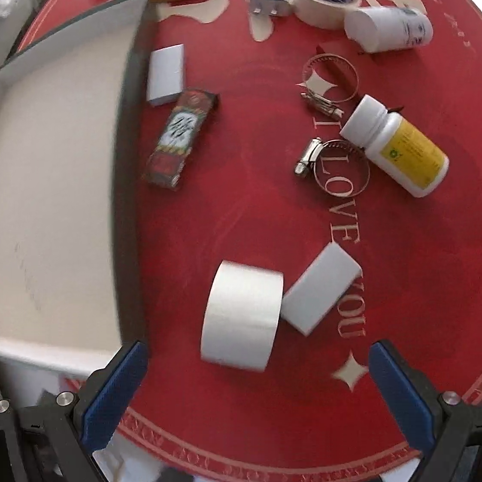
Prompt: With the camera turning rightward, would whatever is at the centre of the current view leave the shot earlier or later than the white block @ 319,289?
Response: earlier

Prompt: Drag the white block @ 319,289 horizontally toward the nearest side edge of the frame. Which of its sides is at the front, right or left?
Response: right

